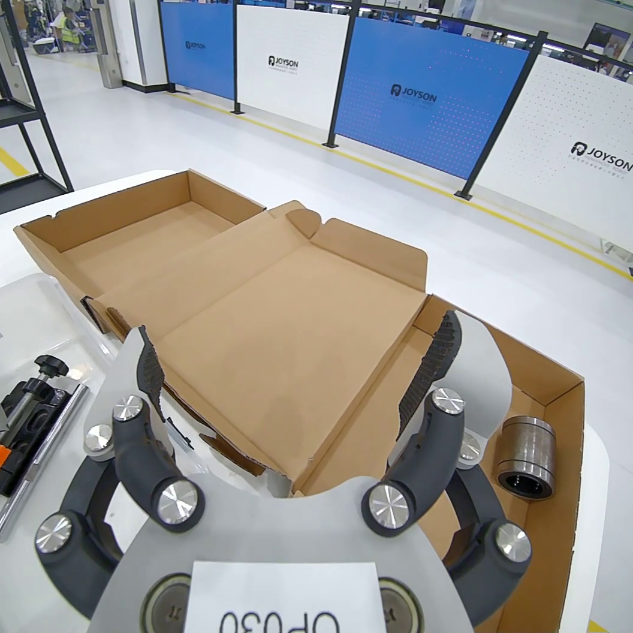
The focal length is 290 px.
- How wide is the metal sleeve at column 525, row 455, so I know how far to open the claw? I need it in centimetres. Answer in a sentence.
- The metal sleeve at column 525, row 455 has a width of 5.8 centimetres.
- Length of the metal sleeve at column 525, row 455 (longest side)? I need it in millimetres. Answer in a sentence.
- The longest measurement of the metal sleeve at column 525, row 455 is around 83 millimetres.
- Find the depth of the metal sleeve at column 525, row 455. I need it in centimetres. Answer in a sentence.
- The metal sleeve at column 525, row 455 has a depth from the camera of 27.4 centimetres.
